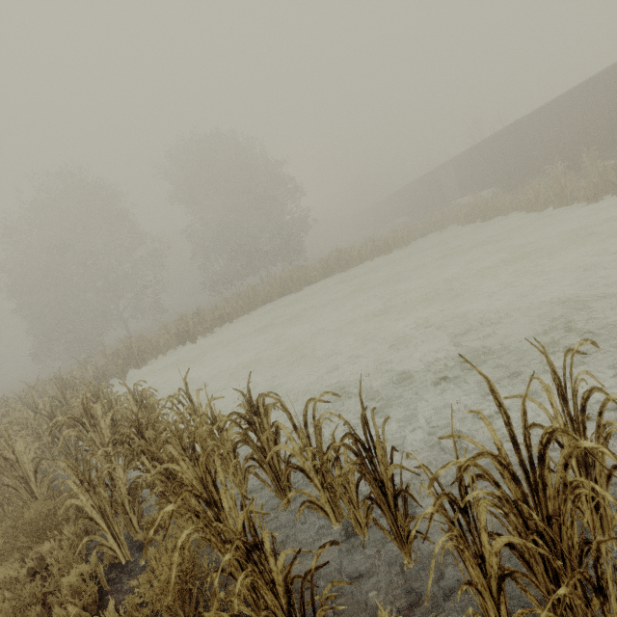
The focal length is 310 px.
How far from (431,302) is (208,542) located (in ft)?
32.6

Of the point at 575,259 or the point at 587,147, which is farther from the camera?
the point at 587,147

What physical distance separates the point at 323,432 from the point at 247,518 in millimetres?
3390

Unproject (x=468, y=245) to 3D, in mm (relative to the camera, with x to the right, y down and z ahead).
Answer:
(9463, -3745, 18297)

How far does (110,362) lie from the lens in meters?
16.6

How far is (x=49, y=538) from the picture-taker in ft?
15.9

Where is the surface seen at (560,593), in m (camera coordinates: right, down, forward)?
(1.05, 1.18, 1.28)

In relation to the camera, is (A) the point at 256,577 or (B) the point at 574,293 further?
(B) the point at 574,293

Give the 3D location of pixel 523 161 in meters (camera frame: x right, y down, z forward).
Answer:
(14.99, -10.23, 21.47)

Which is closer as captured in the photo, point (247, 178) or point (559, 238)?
point (559, 238)

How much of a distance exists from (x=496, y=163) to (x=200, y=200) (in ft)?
91.1

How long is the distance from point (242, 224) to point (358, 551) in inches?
1333

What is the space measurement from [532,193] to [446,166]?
2038 cm

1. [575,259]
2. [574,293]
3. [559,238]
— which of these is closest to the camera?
[574,293]

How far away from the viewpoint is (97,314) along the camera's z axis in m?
33.4

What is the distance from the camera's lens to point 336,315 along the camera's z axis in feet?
46.5

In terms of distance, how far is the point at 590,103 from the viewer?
15.8m

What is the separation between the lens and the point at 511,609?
2.31m

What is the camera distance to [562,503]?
1.72 meters

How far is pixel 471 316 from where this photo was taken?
810 centimetres

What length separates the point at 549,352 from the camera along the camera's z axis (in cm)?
530

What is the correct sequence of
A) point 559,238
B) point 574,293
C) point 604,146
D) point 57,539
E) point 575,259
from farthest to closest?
point 604,146
point 559,238
point 575,259
point 574,293
point 57,539
